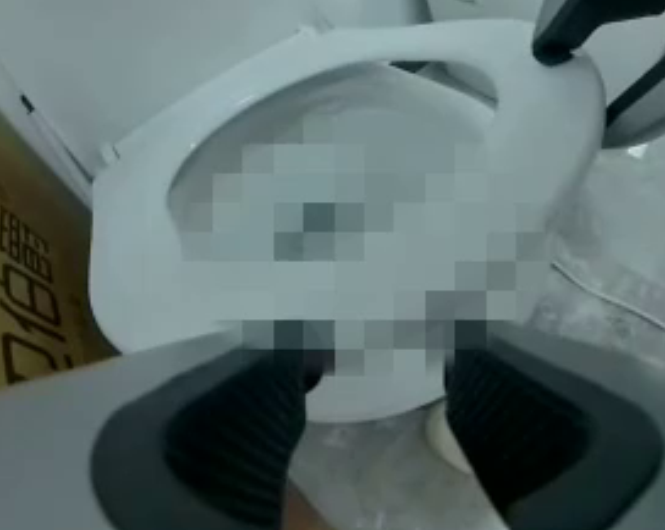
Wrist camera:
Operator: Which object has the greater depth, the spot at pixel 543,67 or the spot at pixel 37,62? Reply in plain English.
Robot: The spot at pixel 37,62.
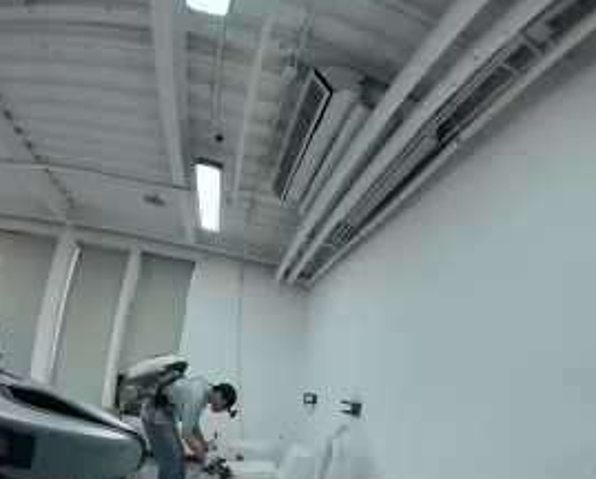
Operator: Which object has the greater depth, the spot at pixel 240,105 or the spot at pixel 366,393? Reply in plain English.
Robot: The spot at pixel 240,105.
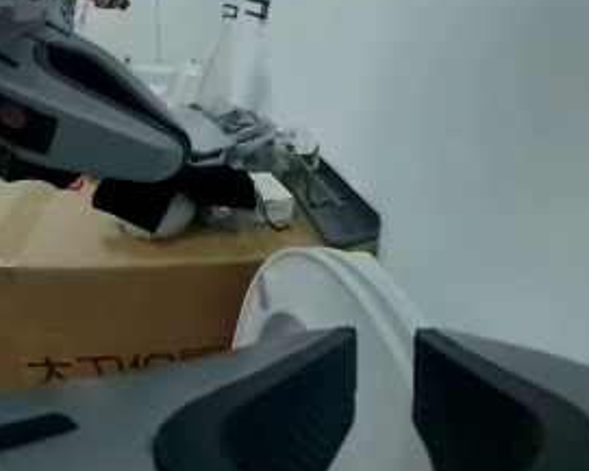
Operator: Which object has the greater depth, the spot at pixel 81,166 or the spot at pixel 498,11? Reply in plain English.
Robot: The spot at pixel 498,11.
